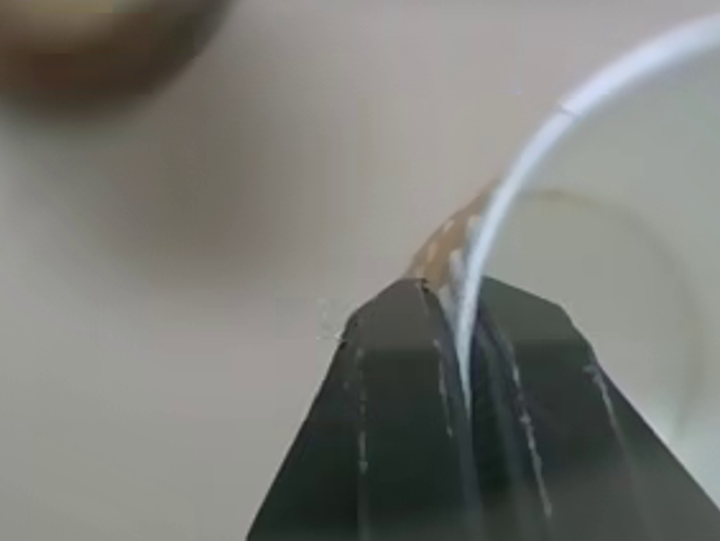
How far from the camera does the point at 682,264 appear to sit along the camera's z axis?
0.462ft

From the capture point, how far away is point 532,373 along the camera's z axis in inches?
2.88

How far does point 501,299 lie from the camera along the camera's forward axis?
81 millimetres

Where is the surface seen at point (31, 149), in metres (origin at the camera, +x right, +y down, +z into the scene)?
(-0.093, -0.034, 0.283)

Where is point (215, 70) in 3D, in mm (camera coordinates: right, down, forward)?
(-44, -61, 304)

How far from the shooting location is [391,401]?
0.233 feet

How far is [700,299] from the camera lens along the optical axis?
14.3 cm

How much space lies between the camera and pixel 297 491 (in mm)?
67

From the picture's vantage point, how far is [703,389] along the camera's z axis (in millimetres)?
145

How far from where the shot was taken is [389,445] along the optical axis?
6.8 centimetres

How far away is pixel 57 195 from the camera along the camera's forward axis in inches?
11.21
